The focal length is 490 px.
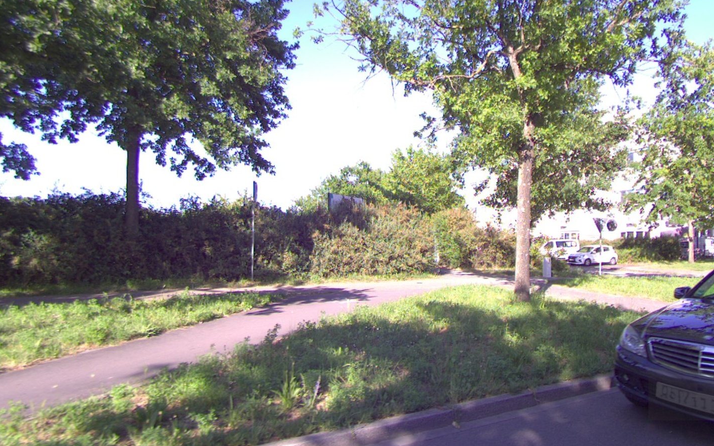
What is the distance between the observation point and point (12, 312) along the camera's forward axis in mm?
7389

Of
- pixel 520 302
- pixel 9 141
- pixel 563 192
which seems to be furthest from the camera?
pixel 563 192

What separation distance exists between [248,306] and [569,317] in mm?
5911

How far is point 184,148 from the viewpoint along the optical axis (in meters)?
17.7

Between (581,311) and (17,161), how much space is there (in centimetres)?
1588

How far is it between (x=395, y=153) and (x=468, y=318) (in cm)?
3436

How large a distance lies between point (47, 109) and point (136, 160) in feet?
25.7

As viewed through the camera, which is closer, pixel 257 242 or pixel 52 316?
pixel 52 316

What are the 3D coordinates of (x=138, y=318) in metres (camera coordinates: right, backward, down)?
(-3.28, -7.42, 1.38)

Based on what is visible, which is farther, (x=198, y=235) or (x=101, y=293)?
(x=198, y=235)

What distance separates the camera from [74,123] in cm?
1457

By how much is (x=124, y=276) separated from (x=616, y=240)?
135ft

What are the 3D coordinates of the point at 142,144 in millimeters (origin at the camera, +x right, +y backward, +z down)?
(-7542, -17442, -2634)

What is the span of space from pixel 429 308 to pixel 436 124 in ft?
23.0

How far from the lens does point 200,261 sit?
581 inches

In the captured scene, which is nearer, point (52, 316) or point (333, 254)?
point (52, 316)

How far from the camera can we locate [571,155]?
2276 centimetres

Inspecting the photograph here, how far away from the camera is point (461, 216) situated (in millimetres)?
25001

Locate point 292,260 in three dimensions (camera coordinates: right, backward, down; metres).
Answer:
(-2.04, -15.72, 1.16)

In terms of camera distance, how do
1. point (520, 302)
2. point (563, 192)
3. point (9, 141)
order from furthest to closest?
point (563, 192), point (9, 141), point (520, 302)

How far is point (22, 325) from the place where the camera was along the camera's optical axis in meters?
6.80

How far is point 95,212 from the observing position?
46.1 ft

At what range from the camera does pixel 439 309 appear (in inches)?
344
